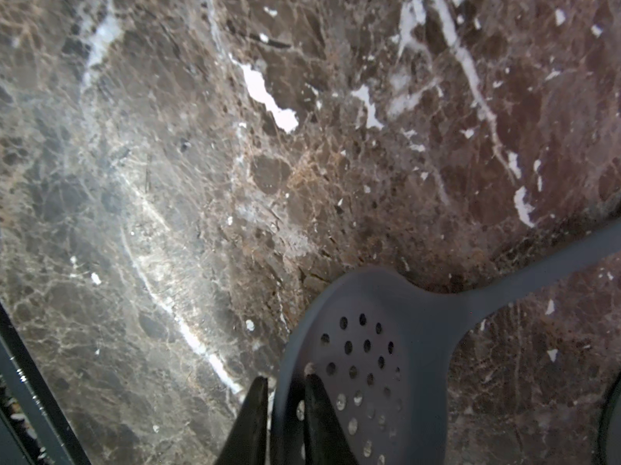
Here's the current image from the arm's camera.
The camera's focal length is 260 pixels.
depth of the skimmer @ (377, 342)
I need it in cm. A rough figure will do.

12cm

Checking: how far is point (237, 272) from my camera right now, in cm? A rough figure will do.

12cm

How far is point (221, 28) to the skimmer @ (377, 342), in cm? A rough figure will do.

14cm

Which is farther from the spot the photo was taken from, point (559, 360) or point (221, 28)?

point (559, 360)

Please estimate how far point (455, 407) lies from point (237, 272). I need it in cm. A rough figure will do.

14cm

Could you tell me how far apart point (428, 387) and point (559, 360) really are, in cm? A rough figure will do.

9cm

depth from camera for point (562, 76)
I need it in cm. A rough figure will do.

14cm

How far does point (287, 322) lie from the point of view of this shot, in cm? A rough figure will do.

13cm

